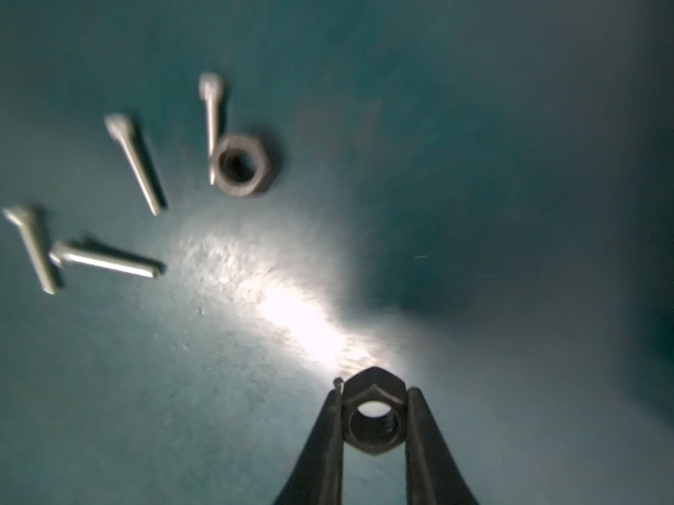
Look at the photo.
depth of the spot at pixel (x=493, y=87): 10.1 centimetres.
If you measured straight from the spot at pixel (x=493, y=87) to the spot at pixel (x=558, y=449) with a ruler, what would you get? 15.7 centimetres.
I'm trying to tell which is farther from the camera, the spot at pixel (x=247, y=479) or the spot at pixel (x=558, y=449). The spot at pixel (x=247, y=479).
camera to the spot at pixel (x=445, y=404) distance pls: 12.9 centimetres.
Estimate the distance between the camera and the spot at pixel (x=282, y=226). 12.4 centimetres.
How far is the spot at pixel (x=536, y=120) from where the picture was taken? 10.1 centimetres.
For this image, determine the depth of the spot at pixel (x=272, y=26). 10.9 centimetres.
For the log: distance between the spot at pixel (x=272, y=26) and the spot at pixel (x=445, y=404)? 16.7 centimetres.
